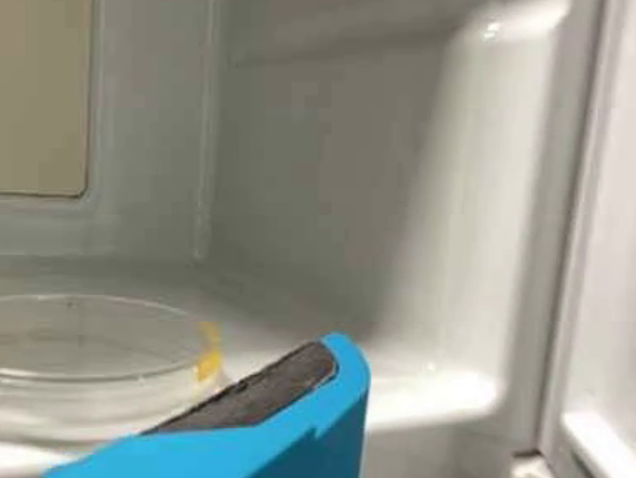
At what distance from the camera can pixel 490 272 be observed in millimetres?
269

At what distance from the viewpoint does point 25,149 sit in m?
0.432

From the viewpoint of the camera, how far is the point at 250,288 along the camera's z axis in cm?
42.8

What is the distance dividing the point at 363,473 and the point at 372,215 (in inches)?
5.12

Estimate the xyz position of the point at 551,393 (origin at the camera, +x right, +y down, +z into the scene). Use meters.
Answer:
(0.078, 0.052, 0.262)

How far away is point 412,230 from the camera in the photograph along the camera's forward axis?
0.309 metres

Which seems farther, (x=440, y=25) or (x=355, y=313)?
(x=355, y=313)

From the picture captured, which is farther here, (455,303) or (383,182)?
(383,182)

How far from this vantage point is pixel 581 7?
0.247 m

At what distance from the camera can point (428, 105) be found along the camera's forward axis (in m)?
0.303

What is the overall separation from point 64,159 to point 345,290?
20.2cm

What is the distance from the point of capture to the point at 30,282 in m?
0.397

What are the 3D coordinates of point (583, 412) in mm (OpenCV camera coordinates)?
(79, 52, 234)

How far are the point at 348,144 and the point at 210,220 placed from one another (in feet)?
0.538

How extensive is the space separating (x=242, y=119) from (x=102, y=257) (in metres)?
0.124

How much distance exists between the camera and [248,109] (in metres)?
0.449

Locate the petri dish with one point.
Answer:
[49, 370]

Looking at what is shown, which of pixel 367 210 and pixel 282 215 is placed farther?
pixel 282 215
